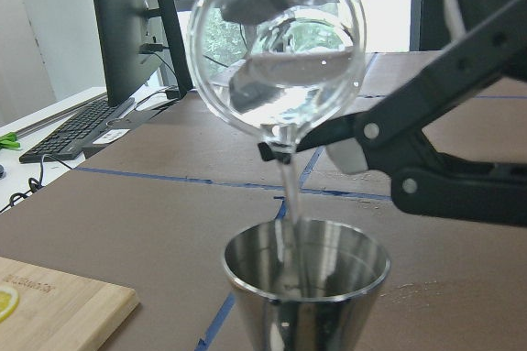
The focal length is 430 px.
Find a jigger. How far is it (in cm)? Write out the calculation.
Pixel: (302, 334)
Edges: (237, 305), (372, 305)
Apparent size = 372 - 237 = 135 px
Actual size ≈ 4.4 cm
Distance = focal length × actual size / apparent size = 430 × 4.4 / 135 = 14.0 cm
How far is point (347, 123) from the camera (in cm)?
13.9
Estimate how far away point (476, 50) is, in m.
0.108
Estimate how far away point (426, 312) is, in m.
0.370
